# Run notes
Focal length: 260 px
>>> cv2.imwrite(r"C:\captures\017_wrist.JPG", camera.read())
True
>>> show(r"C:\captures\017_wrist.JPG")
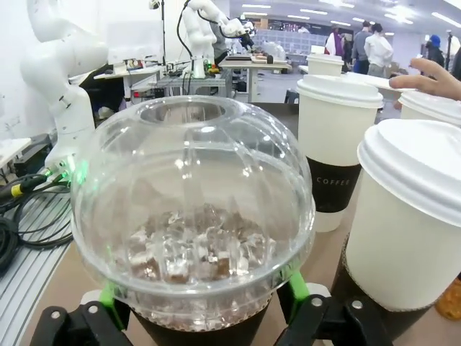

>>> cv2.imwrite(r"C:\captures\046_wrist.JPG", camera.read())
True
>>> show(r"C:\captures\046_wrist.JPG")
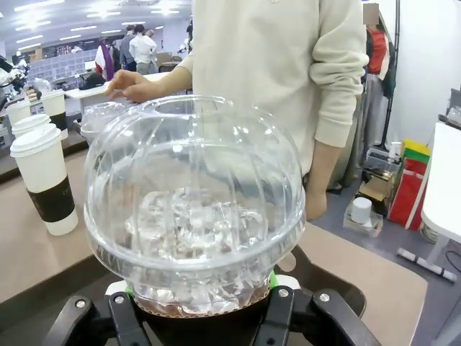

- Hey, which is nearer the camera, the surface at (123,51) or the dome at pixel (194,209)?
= dome at pixel (194,209)
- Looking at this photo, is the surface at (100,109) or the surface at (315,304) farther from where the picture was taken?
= surface at (100,109)
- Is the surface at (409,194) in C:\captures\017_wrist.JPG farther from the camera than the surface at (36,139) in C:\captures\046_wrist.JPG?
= no
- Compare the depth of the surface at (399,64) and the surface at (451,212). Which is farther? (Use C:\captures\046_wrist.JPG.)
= surface at (399,64)
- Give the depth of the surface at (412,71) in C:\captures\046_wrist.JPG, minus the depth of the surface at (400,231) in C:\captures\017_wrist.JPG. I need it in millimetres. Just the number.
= 1951
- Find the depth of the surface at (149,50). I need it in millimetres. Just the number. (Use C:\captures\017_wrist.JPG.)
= 2048
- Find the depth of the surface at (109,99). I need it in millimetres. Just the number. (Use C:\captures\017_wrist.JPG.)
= 2337
